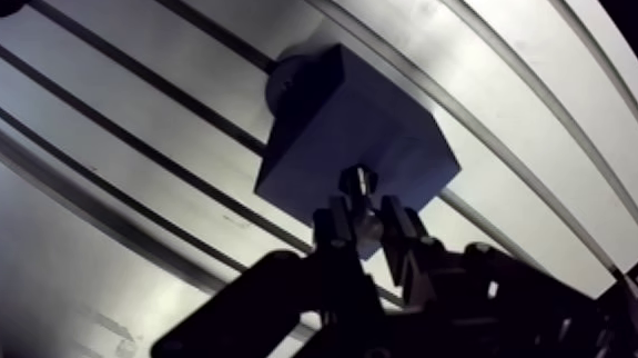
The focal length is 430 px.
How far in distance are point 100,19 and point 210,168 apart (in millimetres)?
126

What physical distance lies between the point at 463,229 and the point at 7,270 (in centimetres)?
42.6

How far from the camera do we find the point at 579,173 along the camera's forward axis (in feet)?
0.926

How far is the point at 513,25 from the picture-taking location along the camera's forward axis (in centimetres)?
23.0

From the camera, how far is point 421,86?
258 millimetres

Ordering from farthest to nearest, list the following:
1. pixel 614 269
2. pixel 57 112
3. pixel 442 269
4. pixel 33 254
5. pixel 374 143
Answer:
pixel 614 269 > pixel 33 254 > pixel 57 112 > pixel 374 143 > pixel 442 269

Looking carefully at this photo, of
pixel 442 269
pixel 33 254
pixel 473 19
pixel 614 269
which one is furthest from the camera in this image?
pixel 614 269

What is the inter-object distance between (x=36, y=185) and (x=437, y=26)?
313mm

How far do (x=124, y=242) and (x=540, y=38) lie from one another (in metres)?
0.335

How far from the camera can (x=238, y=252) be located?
0.325m

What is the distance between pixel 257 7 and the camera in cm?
23.0

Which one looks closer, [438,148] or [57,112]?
[438,148]

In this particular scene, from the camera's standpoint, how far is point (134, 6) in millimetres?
228

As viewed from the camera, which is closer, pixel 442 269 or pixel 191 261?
pixel 442 269

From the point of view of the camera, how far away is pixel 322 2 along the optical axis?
9.22 inches

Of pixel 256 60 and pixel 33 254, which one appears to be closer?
pixel 256 60

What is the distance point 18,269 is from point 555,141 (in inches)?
18.91

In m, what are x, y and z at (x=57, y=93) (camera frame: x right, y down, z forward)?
(-0.187, -0.061, 0.260)

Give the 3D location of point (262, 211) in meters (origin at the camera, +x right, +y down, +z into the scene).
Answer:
(-0.040, 0.024, 0.304)

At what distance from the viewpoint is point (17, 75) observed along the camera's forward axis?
24.8 centimetres

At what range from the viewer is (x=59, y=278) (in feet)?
1.102

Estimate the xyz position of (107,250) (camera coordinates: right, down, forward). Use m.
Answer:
(-0.172, 0.059, 0.313)

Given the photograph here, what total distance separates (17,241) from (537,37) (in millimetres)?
447
